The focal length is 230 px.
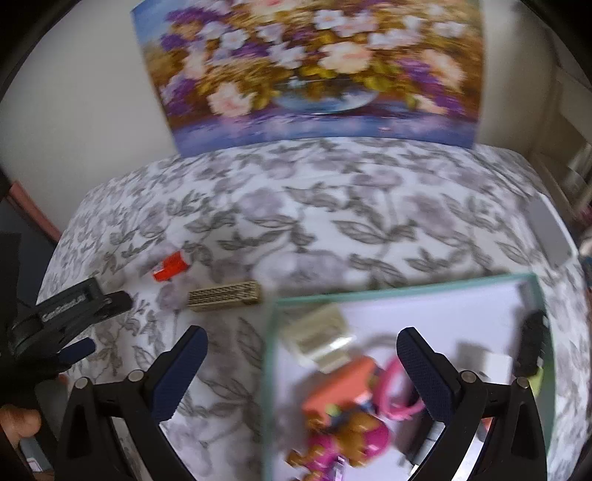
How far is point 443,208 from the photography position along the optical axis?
0.243 m

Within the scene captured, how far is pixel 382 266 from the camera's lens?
0.220 meters

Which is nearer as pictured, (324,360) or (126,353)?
(324,360)

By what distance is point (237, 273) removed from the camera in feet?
0.789

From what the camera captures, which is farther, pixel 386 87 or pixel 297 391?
pixel 386 87

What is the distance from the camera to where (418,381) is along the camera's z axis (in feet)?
0.255

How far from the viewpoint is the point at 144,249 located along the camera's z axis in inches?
11.43

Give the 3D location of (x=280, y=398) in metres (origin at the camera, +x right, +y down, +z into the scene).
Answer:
(-0.017, 0.119, 0.170)

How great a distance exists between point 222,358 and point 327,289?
12.3cm

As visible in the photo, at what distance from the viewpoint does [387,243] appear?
232mm

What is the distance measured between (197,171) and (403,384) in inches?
17.09

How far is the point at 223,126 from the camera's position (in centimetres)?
34.8

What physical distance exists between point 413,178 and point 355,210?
0.108m

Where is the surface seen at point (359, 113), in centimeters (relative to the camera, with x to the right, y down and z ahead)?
(9.7, -23.8, 30.5)

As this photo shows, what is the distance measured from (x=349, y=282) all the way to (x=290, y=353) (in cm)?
8.8

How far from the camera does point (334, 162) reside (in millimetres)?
307

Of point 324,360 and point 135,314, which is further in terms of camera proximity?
point 135,314

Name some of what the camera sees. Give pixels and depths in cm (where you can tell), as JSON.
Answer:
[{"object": "black toy car", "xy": [533, 347]}, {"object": "cream ribbed block", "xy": [318, 337], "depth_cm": 16.9}]
